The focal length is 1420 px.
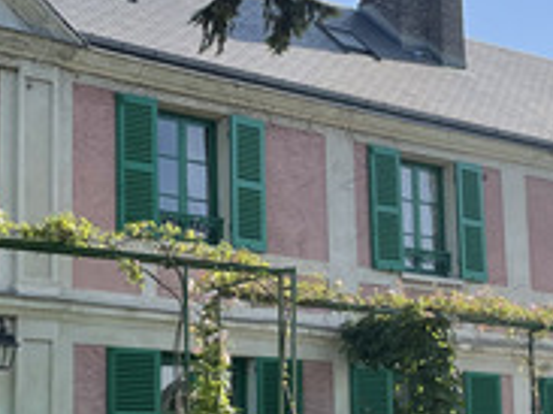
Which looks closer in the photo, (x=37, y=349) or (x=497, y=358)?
(x=37, y=349)

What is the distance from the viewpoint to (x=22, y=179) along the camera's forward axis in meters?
12.4

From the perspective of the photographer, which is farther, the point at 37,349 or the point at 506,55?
the point at 506,55

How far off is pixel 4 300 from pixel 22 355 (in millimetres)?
481

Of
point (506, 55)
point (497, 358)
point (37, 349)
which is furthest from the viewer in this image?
point (506, 55)

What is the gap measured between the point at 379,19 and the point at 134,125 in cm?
670

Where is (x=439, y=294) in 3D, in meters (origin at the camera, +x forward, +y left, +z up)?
(13.94, -1.61, -0.86)

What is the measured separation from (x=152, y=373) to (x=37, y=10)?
3.31 meters

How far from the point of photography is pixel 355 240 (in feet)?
47.4

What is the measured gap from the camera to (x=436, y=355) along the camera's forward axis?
1262 centimetres

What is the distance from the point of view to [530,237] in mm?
15958

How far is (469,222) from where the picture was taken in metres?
15.4

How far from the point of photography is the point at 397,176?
1493cm

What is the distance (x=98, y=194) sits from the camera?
12840 mm

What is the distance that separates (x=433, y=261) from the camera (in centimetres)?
1523

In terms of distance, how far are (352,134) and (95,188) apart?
3128 millimetres

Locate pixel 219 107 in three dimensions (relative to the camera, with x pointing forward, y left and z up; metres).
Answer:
(13.84, 0.53, 0.95)

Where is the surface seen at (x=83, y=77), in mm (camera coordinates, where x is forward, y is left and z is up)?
(13030, 1702, 1147)

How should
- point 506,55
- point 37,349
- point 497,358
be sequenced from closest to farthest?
1. point 37,349
2. point 497,358
3. point 506,55

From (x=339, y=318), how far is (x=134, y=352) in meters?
2.27

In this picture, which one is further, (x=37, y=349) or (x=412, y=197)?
(x=412, y=197)

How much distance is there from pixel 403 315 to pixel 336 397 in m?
1.51

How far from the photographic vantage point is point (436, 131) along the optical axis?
15.3 metres
